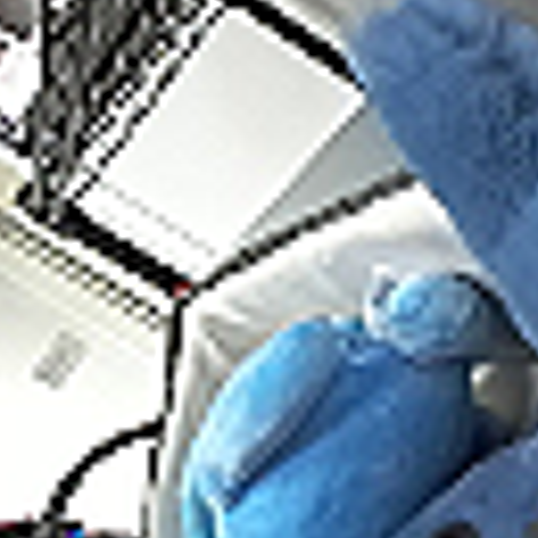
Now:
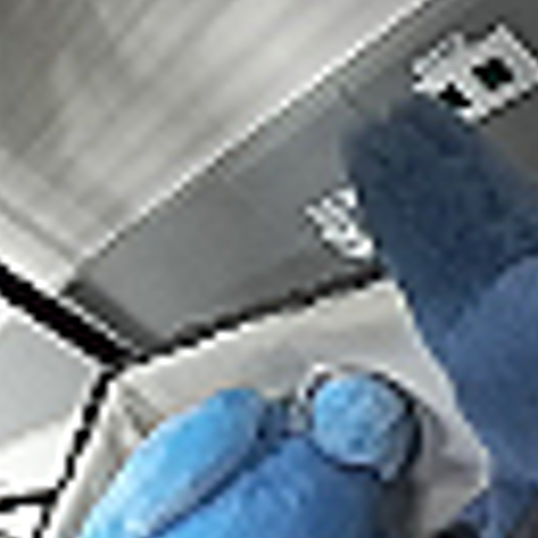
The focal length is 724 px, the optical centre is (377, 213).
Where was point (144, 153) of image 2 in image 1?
out of view
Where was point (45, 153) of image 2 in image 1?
out of view
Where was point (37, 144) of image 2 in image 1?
out of view
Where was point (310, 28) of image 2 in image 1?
out of view
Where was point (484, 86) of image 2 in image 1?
out of view
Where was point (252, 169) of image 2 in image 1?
out of view
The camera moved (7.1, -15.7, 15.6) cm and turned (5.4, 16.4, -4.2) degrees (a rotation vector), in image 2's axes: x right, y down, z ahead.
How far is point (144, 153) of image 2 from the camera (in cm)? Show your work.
Same point in image 1: out of view, so can't triangulate
Depth by eye ≈ 54.8 cm
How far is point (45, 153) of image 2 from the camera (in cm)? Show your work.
Same point in image 1: out of view, so can't triangulate
Depth by eye ≈ 59.3 cm
